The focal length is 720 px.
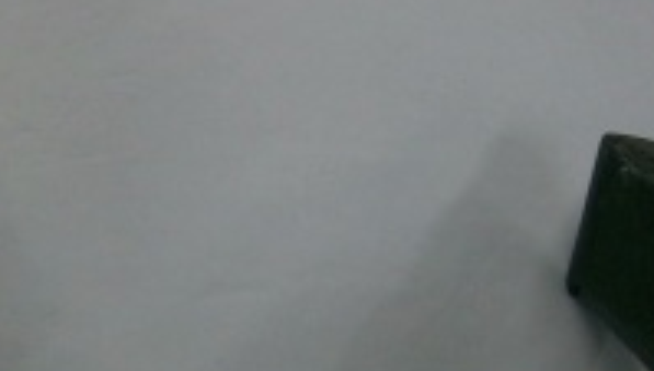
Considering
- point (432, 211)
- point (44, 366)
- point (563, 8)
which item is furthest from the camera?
point (563, 8)

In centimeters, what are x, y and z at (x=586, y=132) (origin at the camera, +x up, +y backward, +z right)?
(0.8, -11.8, 3.9)

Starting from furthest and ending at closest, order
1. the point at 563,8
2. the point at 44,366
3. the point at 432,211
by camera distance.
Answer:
the point at 563,8 > the point at 432,211 > the point at 44,366

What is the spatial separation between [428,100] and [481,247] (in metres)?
0.025

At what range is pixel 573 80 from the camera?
12.2cm

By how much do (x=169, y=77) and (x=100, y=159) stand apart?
1.7cm

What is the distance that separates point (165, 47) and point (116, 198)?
27mm

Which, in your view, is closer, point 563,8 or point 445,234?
point 445,234

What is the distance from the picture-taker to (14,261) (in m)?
0.092

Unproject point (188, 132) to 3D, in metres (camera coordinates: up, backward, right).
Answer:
(0.008, -0.105, -0.021)

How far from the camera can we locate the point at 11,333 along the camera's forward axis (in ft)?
0.288

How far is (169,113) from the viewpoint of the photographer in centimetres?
10.5

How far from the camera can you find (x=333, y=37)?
117mm

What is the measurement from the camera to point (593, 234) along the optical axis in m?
0.091

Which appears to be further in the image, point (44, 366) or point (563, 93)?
point (563, 93)

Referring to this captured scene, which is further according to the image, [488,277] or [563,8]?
[563,8]

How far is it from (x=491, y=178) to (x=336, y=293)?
0.030 metres

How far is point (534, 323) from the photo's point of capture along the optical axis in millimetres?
103

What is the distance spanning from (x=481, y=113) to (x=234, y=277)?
47 millimetres

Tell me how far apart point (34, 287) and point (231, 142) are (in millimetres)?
35

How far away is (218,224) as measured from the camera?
3.93 inches

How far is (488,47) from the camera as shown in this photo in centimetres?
12.2

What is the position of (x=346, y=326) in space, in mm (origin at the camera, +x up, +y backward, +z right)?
(-19, -98, 2)
